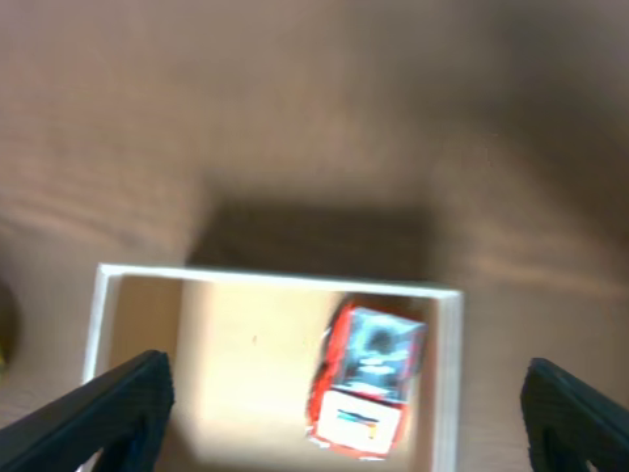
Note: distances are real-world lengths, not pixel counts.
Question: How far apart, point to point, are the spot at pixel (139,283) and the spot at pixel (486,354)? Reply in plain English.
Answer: The distance of the spot at pixel (139,283) from the spot at pixel (486,354) is about 241 mm.

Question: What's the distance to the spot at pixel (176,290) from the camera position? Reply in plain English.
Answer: The photo places the spot at pixel (176,290) at a depth of 320 mm.

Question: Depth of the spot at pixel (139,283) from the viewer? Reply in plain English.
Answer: The distance from the camera to the spot at pixel (139,283) comes out to 261 mm.

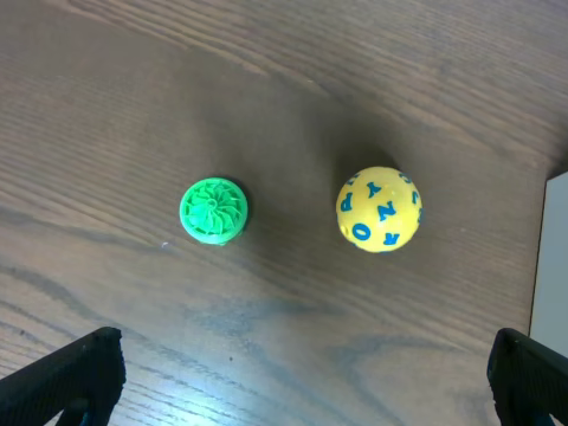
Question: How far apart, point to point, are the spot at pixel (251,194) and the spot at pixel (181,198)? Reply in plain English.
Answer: The distance of the spot at pixel (251,194) from the spot at pixel (181,198) is about 58 mm.

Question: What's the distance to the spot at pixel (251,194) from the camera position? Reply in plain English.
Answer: The photo places the spot at pixel (251,194) at a depth of 328 mm.

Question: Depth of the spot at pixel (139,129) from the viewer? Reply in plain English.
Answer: The distance from the camera to the spot at pixel (139,129) comes out to 338 mm.

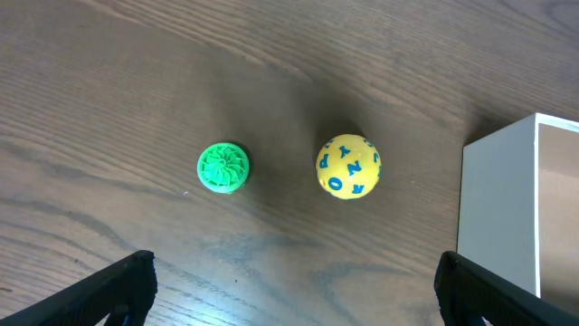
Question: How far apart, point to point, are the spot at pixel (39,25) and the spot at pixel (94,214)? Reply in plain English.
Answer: The distance of the spot at pixel (39,25) from the spot at pixel (94,214) is about 240 mm.

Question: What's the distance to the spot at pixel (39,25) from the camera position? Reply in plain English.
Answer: The photo places the spot at pixel (39,25) at a depth of 344 mm.

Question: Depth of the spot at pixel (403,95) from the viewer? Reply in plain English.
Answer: The distance from the camera to the spot at pixel (403,95) comes out to 368 mm.

